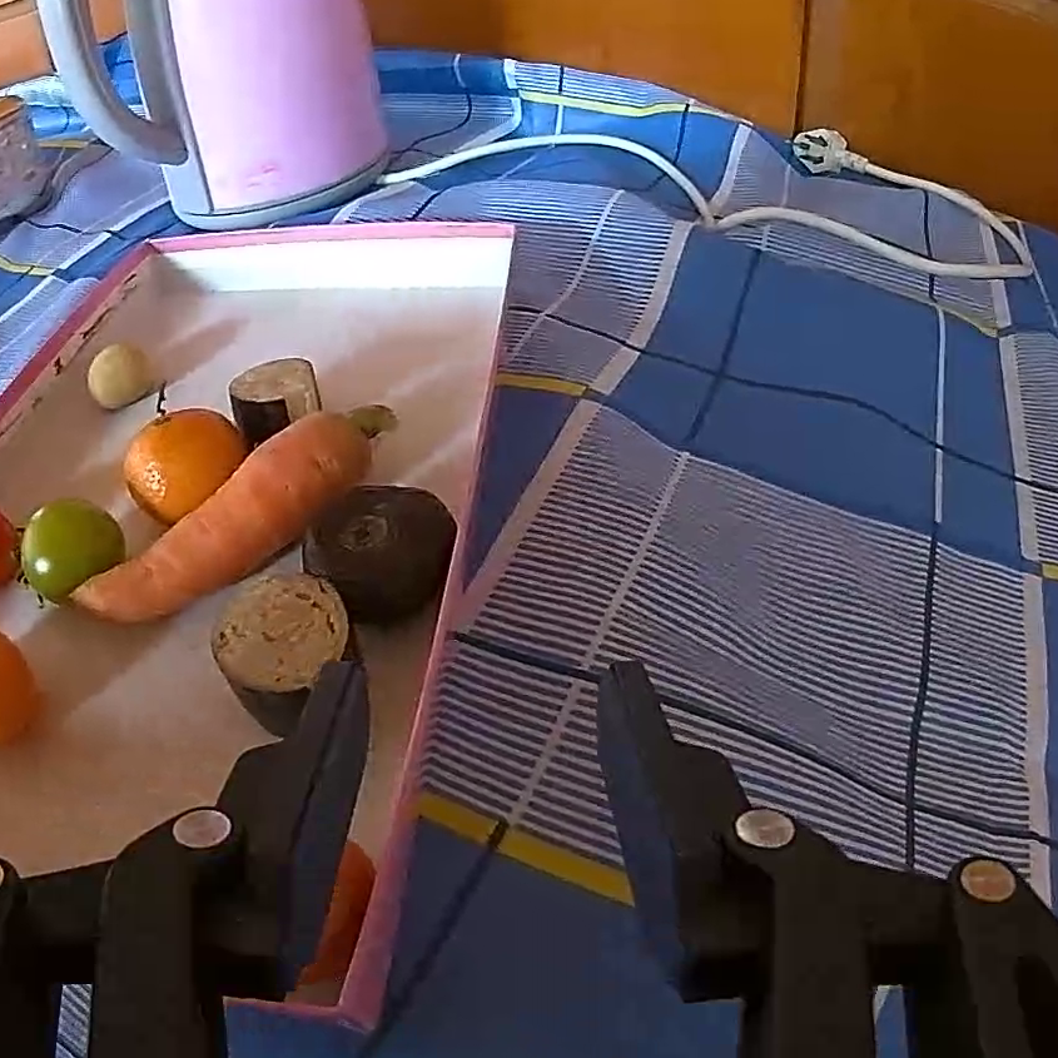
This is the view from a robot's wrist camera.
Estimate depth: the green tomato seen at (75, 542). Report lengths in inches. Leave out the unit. 8.0
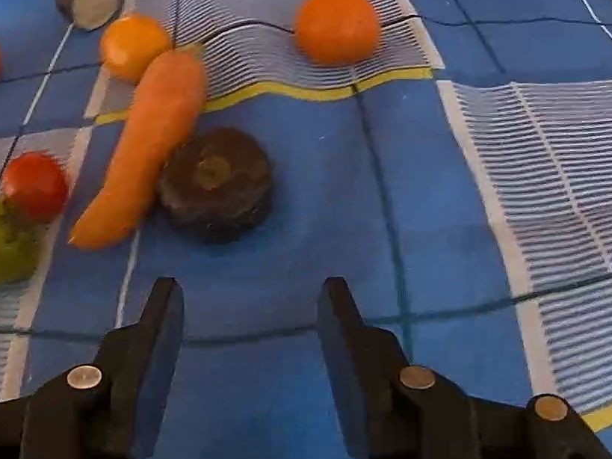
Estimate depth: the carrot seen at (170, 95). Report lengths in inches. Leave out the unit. 7.3
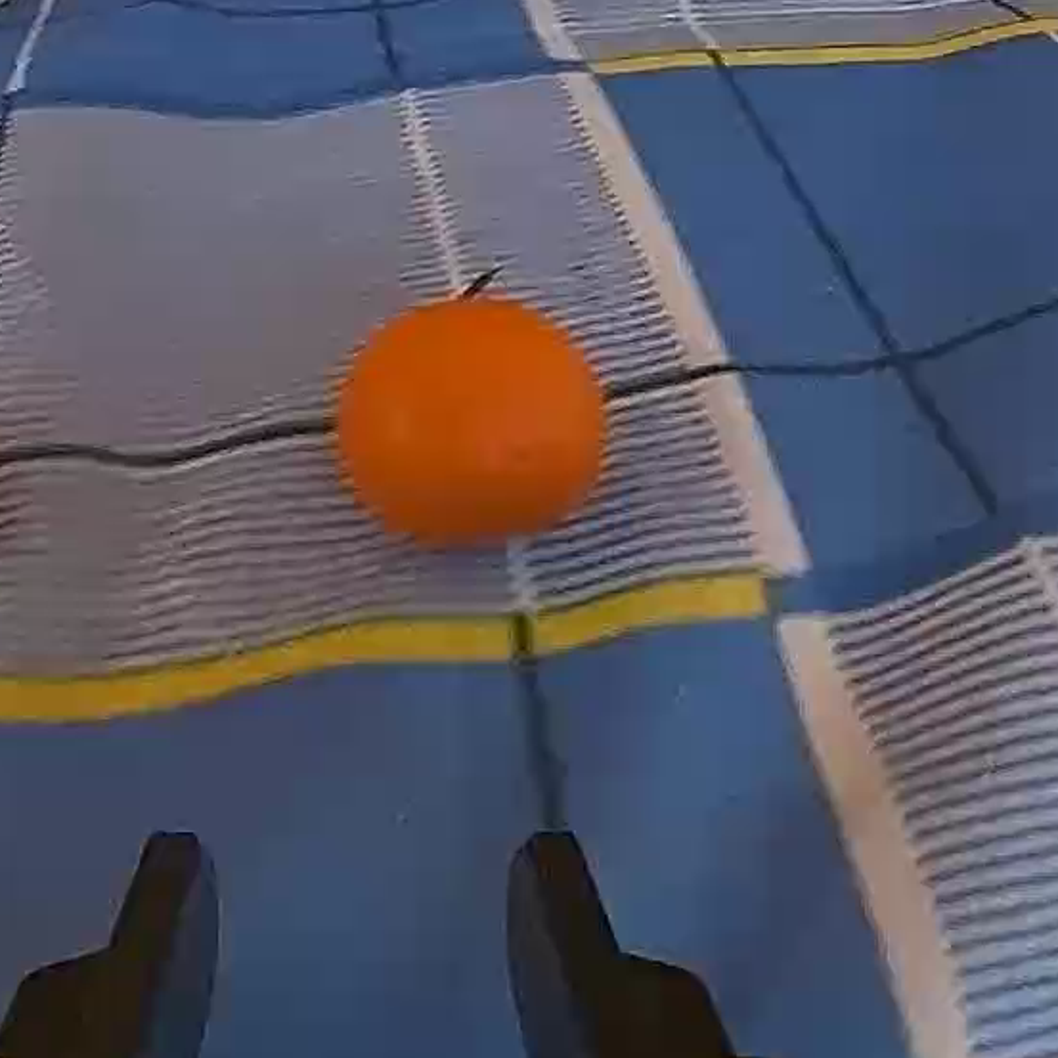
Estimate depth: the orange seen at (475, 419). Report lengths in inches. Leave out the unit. 6.3
